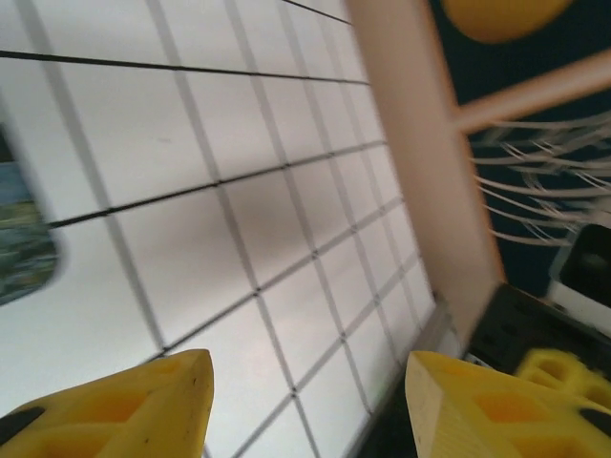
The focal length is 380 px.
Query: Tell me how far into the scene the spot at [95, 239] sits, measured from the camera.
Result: about 23.2 cm
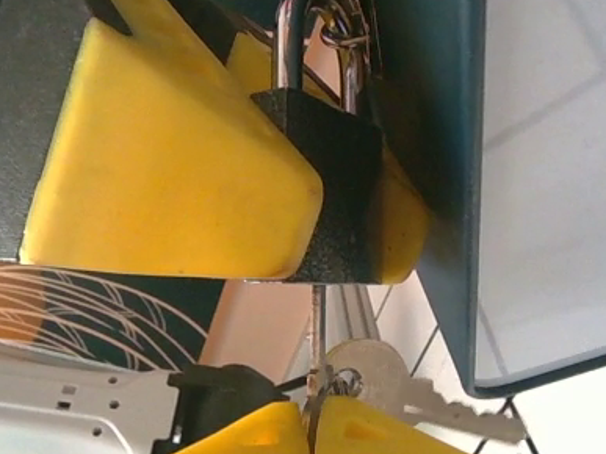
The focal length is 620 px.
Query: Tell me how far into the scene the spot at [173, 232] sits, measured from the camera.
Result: about 8.3 cm
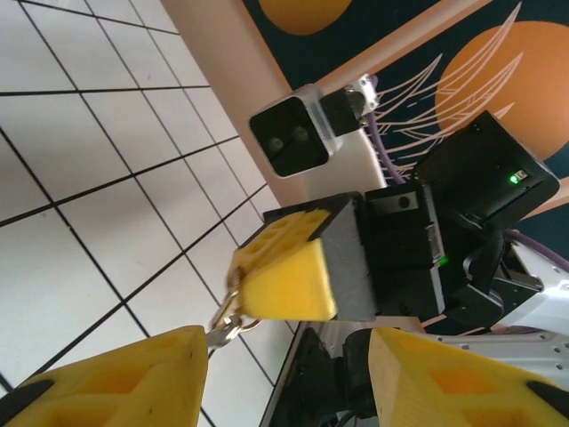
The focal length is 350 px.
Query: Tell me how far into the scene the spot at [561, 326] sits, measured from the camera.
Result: about 30.8 cm
